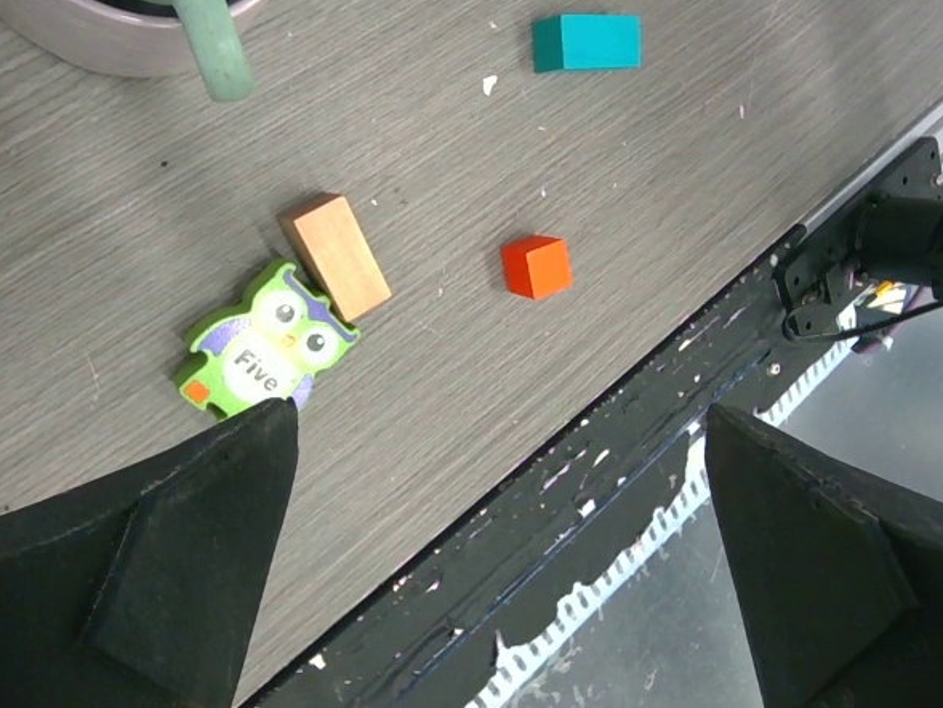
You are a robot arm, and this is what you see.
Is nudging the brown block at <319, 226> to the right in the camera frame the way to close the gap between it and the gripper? Yes
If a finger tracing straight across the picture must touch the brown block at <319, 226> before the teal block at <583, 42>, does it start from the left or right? Left
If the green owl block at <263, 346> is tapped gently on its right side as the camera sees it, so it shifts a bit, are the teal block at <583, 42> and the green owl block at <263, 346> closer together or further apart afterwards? Further apart
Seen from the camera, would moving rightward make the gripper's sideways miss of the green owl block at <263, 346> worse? Yes
